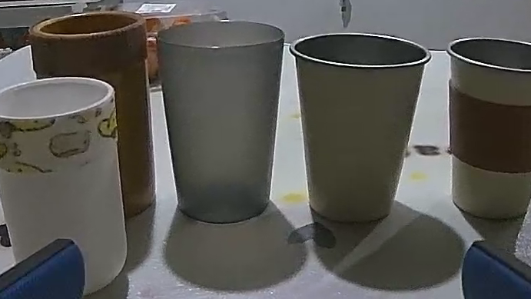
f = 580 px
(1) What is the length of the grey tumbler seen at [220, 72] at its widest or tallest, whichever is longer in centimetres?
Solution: 12.9
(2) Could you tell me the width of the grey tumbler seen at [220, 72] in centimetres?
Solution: 6.5
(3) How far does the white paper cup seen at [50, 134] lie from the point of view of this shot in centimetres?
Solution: 23.3
